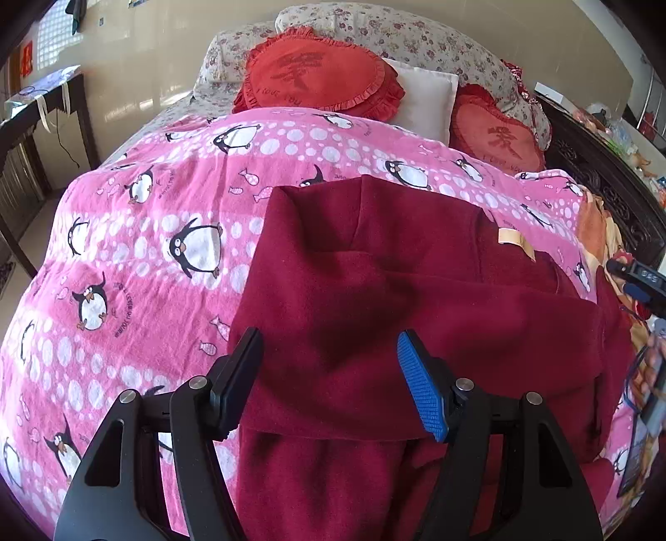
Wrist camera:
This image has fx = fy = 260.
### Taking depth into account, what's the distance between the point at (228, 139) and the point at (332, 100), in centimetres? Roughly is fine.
Straight line: 36 centimetres.

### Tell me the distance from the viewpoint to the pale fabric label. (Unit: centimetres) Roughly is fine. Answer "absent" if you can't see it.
Depth: 20 centimetres.

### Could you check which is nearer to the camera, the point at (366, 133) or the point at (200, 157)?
The point at (200, 157) is closer to the camera.

